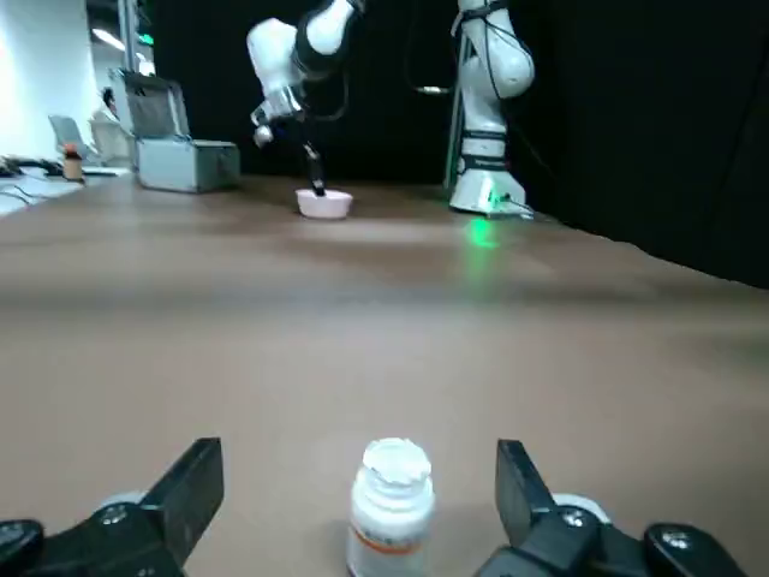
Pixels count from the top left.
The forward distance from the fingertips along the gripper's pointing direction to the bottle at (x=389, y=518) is 2.0 centimeters.
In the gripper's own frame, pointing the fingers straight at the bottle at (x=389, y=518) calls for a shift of 0.9 centimeters right and 3.9 centimeters down.
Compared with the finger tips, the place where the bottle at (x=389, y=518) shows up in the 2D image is lower.
